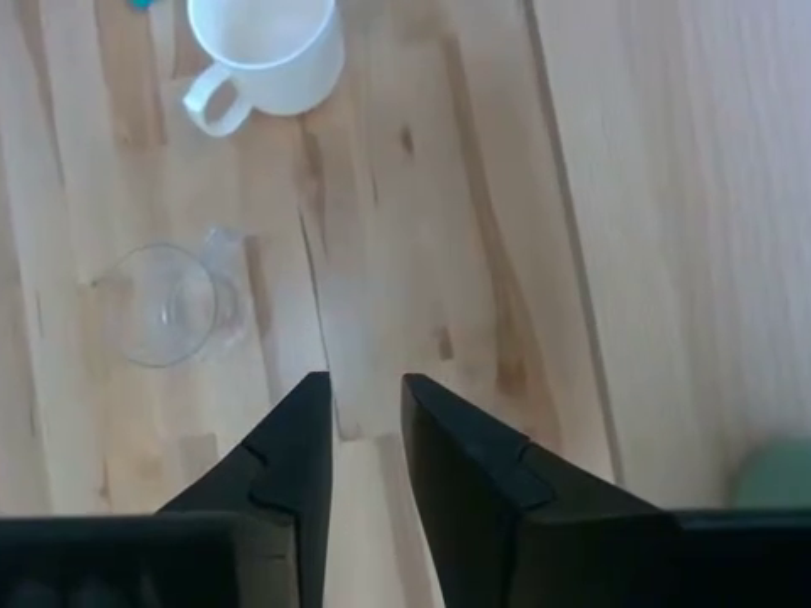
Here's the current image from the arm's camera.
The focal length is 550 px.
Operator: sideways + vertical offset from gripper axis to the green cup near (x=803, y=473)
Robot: 6.1 inches to the right and 2.6 inches down
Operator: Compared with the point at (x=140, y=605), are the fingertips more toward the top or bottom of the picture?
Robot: Top
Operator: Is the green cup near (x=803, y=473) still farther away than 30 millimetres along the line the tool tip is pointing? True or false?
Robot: True
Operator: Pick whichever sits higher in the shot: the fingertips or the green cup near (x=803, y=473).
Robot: The fingertips
